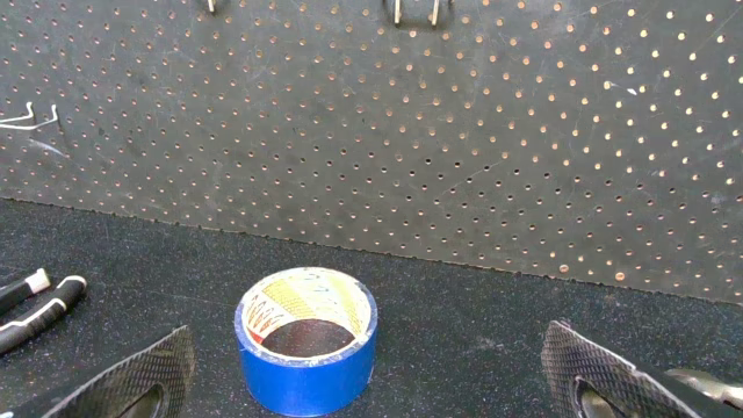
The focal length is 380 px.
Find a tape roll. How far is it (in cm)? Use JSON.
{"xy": [305, 314], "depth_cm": 29.5}
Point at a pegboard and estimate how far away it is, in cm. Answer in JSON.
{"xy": [509, 139], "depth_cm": 32.2}
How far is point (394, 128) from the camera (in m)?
0.339
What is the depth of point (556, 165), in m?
0.324
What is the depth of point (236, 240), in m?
0.388
